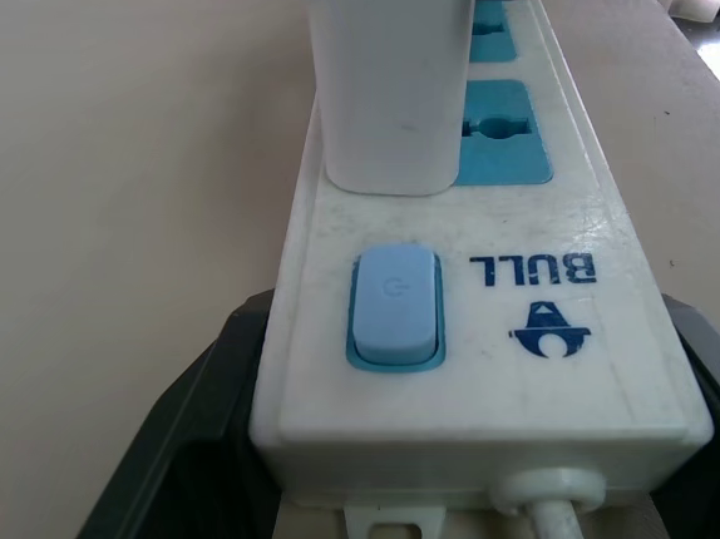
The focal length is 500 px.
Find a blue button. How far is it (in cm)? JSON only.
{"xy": [394, 321], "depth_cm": 6.5}
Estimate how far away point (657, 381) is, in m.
0.06
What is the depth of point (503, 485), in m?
0.07
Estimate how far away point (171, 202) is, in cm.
12.9
